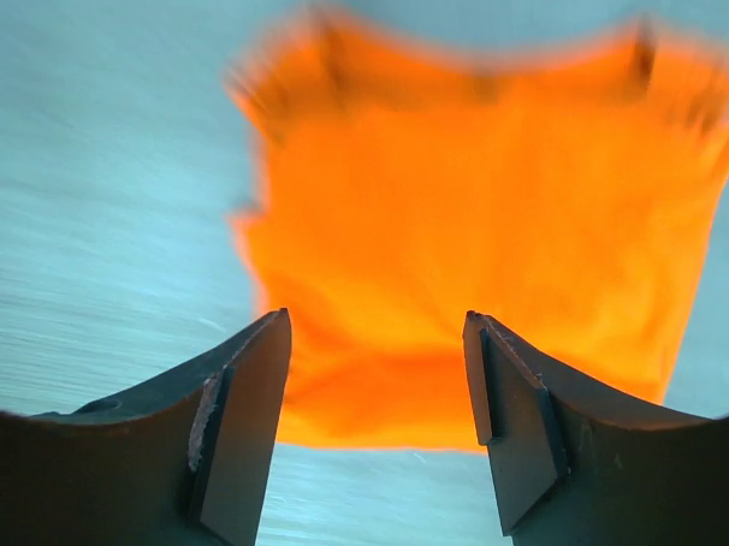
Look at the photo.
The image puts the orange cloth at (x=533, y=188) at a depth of 21.9 centimeters.
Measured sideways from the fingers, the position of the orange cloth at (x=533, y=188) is 7.1 centimeters to the right.
